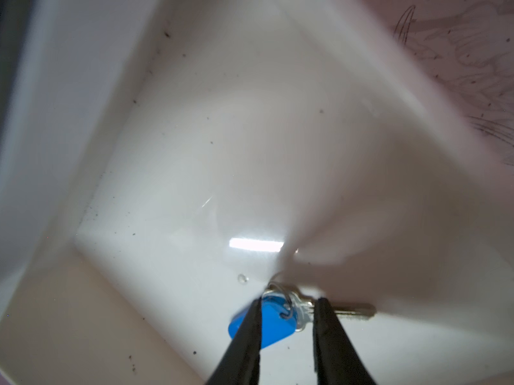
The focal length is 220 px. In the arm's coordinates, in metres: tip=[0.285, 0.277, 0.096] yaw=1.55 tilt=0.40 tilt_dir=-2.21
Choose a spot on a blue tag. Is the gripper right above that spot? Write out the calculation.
Blue tag: pixel (273, 321)
Going straight down, the gripper lands at: (298, 295)
Offset right in the picture ≈ -0.012 m
Offset up in the picture ≈ -0.014 m
Picture right, in the arm's axes = (cos(yaw), sin(yaw)) = (cos(1.55), sin(1.55)) = (0.021, 1.000)
Picture up, in the arm's axes = (-sin(yaw), cos(yaw)) = (-1.000, 0.021)
Move = offset right × picture right + offset up × picture up = -0.012 × (0.021, 1.000) + (-0.014) × (-1.000, 0.021) = (0.014, -0.012) m
Goal = tip + move = (0.285, 0.277) + (0.014, -0.012) = (0.299, 0.265) m
Distance to move = √(0.014² + (-0.012)²) = 0.018 m
Lined up (within 0.02 m)? 0.018 < 0.02, so yes
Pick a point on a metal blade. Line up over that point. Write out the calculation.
Metal blade: pixel (353, 311)
Going straight down, the gripper lands at: (298, 295)
Offset right in the picture ≈ 0.026 m
Offset up in the picture ≈ -0.002 m
Picture right, in the arm's axes = (cos(yaw), sin(yaw)) = (cos(1.55), sin(1.55)) = (0.021, 1.000)
Picture up, in the arm's axes = (-sin(yaw), cos(yaw)) = (-1.000, 0.021)
Move = offset right × picture right + offset up × picture up = 0.026 × (0.021, 1.000) + (-0.002) × (-1.000, 0.021) = (0.003, 0.026) m
Goal = tip + move = (0.285, 0.277) + (0.003, 0.026) = (0.288, 0.303) m
Distance to move = √(0.003² + 0.026²) = 0.026 m
Lined up to begin with (within 0.02 m)? 0.026 ≥ 0.02, so no
